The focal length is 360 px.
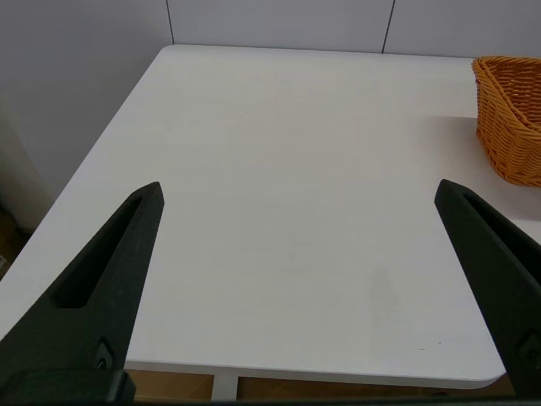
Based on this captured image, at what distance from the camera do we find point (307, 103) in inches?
21.66

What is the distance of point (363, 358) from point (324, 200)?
6.88 inches

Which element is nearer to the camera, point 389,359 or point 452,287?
point 389,359

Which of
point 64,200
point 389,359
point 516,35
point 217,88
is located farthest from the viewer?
point 516,35

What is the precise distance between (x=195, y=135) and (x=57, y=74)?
1.477 feet

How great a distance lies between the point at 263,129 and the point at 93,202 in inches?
9.05

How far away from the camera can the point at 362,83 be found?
602mm

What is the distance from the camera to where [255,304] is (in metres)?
0.308

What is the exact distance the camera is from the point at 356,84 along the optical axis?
23.55 inches

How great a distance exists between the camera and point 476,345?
28.8 cm

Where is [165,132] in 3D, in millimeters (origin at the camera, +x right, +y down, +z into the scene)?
(-138, -93, 483)

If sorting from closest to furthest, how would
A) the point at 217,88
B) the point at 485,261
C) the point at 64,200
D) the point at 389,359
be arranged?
the point at 485,261, the point at 389,359, the point at 64,200, the point at 217,88

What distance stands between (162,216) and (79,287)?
303 mm

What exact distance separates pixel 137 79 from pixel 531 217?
0.710 meters

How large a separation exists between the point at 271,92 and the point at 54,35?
438 mm

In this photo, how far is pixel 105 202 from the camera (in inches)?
15.31

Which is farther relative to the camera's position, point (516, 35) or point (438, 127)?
point (516, 35)

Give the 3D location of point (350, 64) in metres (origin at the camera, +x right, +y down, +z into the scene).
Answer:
(0.144, -0.250, 0.654)

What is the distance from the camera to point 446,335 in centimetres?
29.3

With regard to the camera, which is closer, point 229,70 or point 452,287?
point 452,287

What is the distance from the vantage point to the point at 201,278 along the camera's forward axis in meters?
0.325

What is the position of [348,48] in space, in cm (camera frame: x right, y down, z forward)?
(14.9, -29.4, 68.9)

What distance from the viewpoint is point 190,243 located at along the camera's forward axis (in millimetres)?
352
